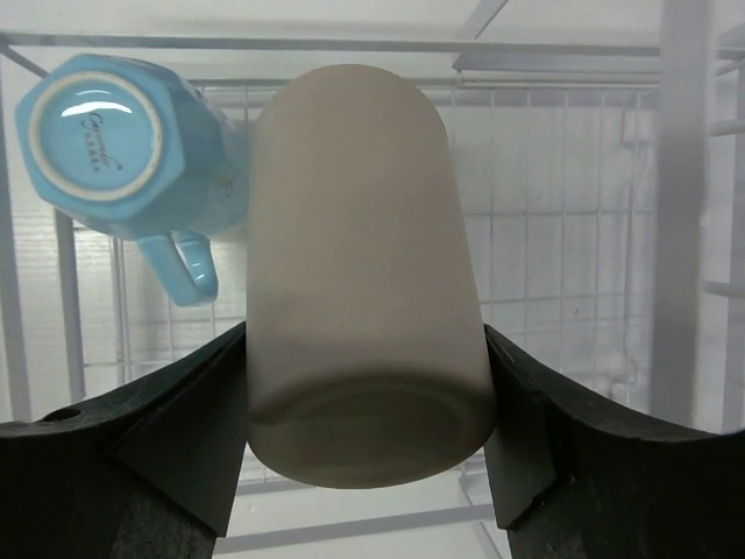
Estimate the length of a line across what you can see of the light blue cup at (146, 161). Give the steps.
Physical size ≈ 6.9 cm
Opposite edges: (95, 228), (200, 94)
Size in the image = √((200 − 95)² + (228 − 94)²) = 170 px
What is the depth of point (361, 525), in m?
0.263
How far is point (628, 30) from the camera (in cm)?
34.7
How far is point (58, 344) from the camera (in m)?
0.315
